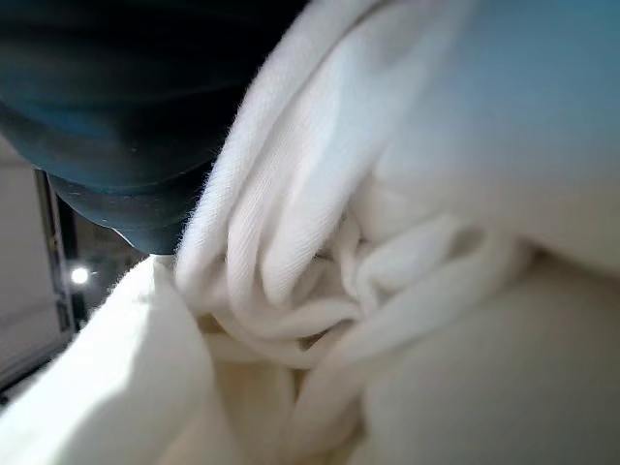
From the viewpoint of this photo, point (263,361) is 8 cm away.
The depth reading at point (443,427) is 7 cm.
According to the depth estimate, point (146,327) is 6 cm from the camera.
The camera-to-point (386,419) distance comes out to 7 cm.
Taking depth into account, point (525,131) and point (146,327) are 9 cm apart.
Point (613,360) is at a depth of 5 cm.
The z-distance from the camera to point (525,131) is 6 cm.
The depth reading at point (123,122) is 6 cm.
